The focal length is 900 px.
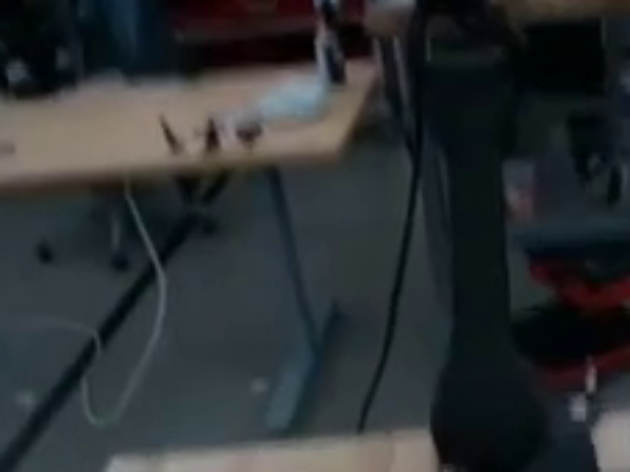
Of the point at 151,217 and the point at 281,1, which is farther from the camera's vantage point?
the point at 281,1

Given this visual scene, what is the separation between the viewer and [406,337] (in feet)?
9.121

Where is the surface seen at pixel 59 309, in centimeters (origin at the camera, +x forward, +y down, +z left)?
(361.3, 28.2, 90.3)

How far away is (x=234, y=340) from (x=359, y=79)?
96.9cm

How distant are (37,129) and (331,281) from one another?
104.5 centimetres

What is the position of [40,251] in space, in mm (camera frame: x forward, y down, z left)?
(4192, 80, 1113)

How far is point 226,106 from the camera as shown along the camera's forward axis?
8.486 feet

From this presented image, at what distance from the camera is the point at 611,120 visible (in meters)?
3.255

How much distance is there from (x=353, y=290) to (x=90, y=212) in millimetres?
1823

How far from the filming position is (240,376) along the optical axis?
9.345 ft

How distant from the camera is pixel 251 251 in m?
3.736

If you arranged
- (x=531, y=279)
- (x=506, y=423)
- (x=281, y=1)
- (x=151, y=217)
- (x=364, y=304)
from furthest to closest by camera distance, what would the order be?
(x=281, y=1)
(x=151, y=217)
(x=364, y=304)
(x=531, y=279)
(x=506, y=423)

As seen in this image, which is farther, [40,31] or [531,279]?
[40,31]

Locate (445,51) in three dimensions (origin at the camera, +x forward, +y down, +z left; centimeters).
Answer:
(69.0, -13.9, -9.9)

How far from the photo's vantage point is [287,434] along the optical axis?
249.2 cm

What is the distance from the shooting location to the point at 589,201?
2.963 m

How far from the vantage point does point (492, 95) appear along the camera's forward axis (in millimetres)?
692

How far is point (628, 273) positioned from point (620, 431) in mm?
1684

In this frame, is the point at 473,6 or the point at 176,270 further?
the point at 176,270

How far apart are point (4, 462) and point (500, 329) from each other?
231.8cm

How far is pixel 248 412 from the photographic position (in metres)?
2.651

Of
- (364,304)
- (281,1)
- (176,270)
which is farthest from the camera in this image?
(281,1)

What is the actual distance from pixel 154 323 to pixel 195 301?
174mm
